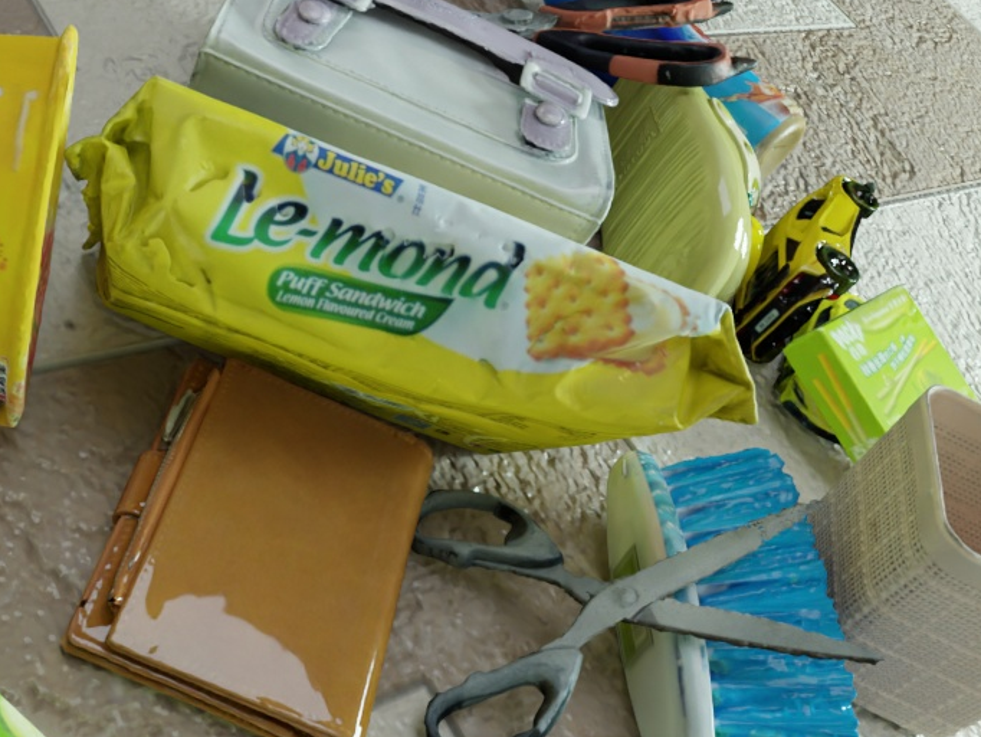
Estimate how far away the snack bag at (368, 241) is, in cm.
50.1
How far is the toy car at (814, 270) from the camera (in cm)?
70.0
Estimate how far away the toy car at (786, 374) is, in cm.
68.5
